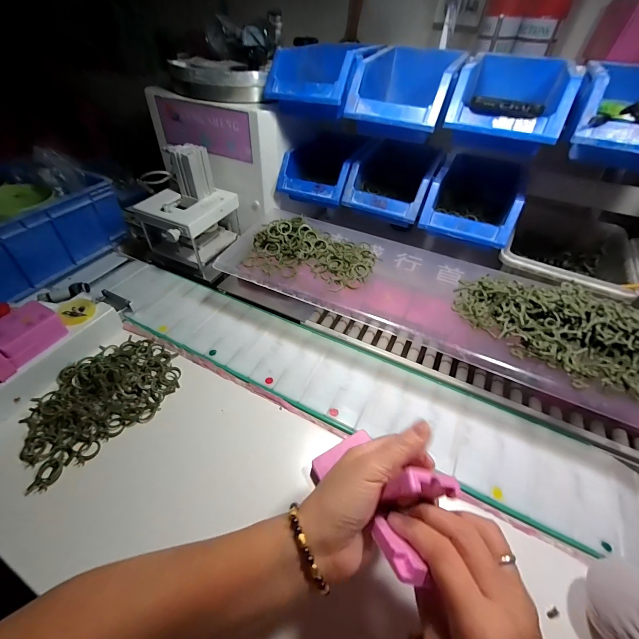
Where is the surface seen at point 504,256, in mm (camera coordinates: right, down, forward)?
(258, -89, 456)

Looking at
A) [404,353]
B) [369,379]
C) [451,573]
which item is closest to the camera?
[451,573]

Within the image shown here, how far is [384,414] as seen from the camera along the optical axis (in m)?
0.406

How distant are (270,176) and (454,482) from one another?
1.673 feet

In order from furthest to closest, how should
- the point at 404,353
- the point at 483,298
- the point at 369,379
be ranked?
the point at 404,353 → the point at 369,379 → the point at 483,298

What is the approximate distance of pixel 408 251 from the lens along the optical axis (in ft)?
1.570

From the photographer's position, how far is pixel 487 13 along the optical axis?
555mm

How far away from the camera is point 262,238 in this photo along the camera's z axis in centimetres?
45.8

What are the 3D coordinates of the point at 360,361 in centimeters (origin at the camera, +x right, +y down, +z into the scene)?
(5.7, 5.7, 45.7)

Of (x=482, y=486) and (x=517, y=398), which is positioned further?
(x=517, y=398)

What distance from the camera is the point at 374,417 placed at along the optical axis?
0.402 m

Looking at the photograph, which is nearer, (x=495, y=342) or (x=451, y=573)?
(x=451, y=573)

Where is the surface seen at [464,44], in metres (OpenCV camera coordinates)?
(0.279, -0.531, 0.609)

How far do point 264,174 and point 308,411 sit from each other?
39.5 centimetres

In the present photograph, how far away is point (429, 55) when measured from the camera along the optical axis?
1.589 feet

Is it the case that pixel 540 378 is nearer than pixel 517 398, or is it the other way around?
pixel 540 378

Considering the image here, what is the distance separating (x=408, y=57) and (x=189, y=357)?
564 mm

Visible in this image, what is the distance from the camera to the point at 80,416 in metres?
0.376

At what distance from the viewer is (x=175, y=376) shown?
1.417ft

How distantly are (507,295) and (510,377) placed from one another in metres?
0.093

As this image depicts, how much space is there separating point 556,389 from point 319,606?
0.301m

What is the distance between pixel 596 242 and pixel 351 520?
22.57 inches

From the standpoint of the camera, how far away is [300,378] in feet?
1.418
